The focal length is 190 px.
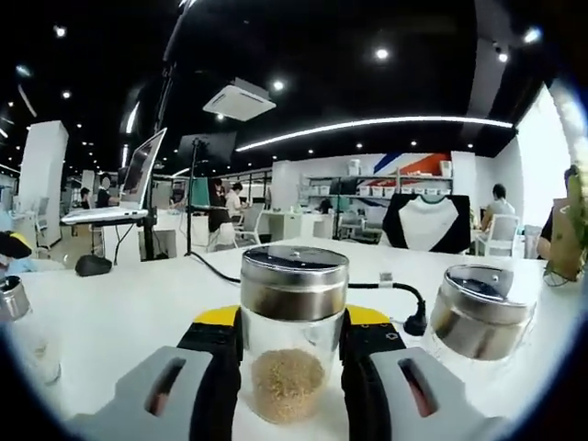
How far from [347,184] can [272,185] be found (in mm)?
2674

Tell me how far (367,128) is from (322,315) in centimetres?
492.6

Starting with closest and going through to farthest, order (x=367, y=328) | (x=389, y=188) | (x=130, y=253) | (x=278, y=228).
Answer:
(x=367, y=328), (x=130, y=253), (x=278, y=228), (x=389, y=188)

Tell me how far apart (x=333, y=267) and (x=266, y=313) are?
1.41 inches

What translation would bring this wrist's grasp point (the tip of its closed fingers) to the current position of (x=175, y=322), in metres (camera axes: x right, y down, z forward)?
(-0.155, 0.072, 0.056)

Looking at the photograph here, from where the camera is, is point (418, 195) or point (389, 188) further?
point (389, 188)

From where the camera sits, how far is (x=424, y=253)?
0.607 metres

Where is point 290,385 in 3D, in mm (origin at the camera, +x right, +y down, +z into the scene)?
(0, 91, 78)

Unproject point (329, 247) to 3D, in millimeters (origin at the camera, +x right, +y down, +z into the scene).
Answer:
(140, 103, 708)

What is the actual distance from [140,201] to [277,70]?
2.918 meters

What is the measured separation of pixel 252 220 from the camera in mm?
2277

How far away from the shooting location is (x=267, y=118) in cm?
391.6

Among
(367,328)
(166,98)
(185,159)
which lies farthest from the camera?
(185,159)

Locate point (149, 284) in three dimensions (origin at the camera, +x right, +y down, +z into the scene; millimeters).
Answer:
(-258, 117, 268)

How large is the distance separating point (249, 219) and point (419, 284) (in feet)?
7.017

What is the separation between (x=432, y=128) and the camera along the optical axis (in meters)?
3.216

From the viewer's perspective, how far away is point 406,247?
2.508 feet

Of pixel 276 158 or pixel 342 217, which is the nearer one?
pixel 342 217

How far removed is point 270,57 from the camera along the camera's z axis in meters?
1.977

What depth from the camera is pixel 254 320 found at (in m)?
0.082

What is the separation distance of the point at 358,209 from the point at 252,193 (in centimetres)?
308.8

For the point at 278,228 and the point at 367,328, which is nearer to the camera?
the point at 367,328

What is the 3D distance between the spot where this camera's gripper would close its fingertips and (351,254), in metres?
0.526

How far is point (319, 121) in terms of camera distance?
3996 millimetres

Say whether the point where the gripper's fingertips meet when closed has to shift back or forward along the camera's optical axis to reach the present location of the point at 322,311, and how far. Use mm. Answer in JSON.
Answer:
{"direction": "back", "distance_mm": 50}

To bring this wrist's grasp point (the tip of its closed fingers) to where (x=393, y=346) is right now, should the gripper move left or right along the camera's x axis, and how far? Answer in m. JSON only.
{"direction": "right", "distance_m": 0.028}

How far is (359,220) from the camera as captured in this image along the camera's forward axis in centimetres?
423.2
